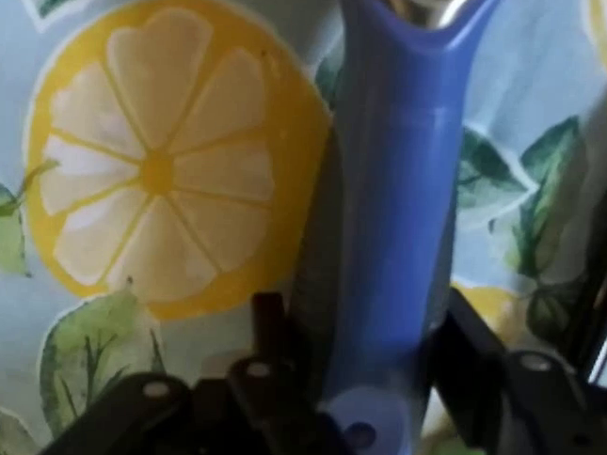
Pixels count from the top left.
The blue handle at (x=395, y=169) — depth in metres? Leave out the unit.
0.132
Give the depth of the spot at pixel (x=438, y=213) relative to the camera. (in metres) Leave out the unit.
0.137
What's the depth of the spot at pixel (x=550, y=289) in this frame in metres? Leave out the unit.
0.183
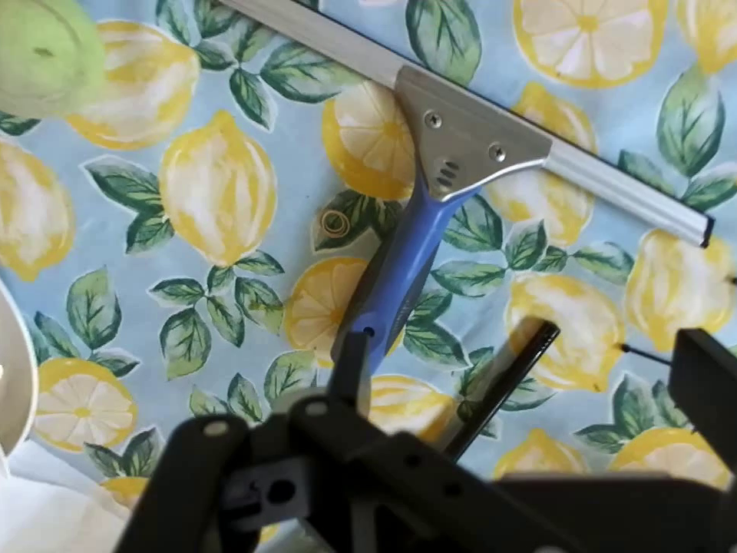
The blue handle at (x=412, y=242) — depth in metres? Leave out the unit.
0.297
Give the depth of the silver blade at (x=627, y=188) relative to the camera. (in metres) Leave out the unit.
0.308
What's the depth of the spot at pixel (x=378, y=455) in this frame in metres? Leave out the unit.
0.092
